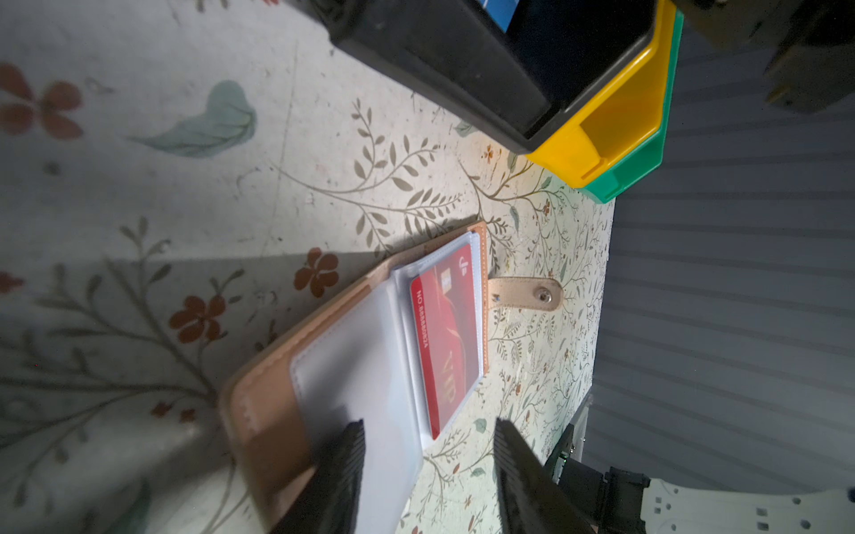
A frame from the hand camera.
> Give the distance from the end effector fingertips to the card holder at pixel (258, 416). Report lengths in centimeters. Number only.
4.9
